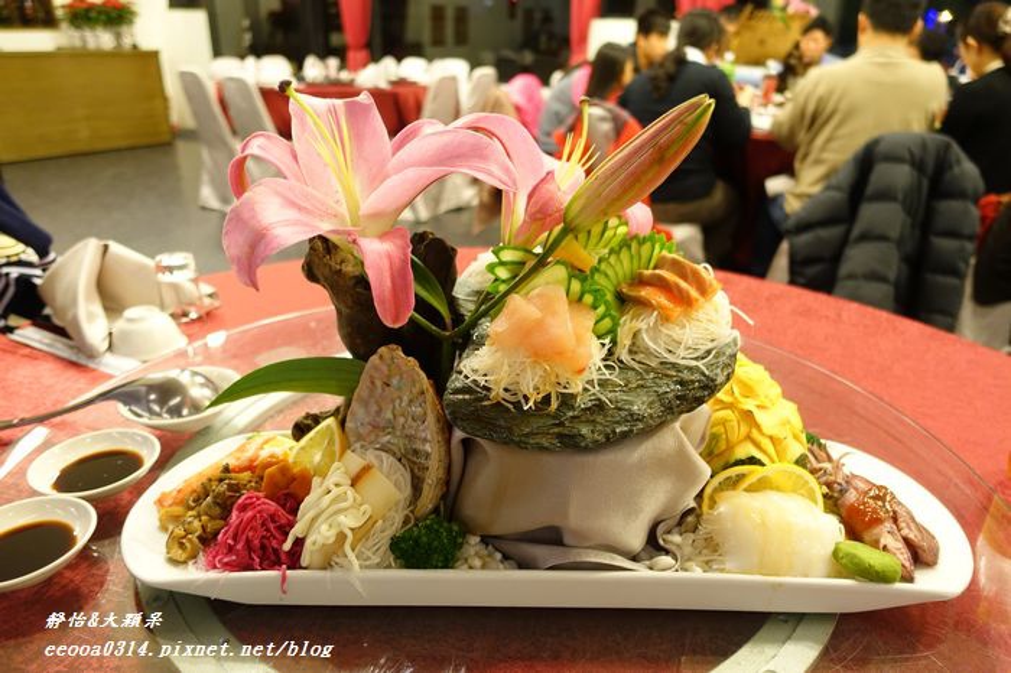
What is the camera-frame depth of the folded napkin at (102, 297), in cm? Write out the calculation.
Edges: (58, 326), (144, 255)
True span parallel to the image plane ~ 15.4 cm
Apparent span = sqrt((144 - 58)**2 + (326 - 255)**2) = 112 px
Focal length ~ 670 px
Depth = focal length * true span / apparent span = 670 * 15.4 / 112 = 92.1 cm
